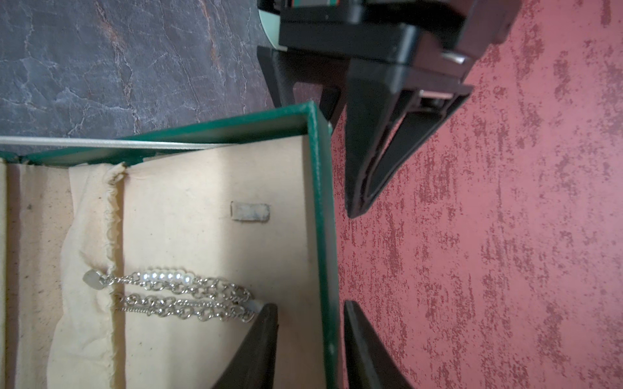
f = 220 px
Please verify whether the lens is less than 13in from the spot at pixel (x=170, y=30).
yes
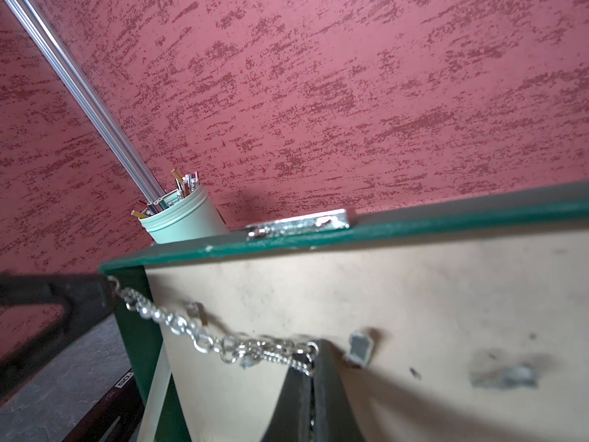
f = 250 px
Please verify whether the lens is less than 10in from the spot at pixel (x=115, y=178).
no
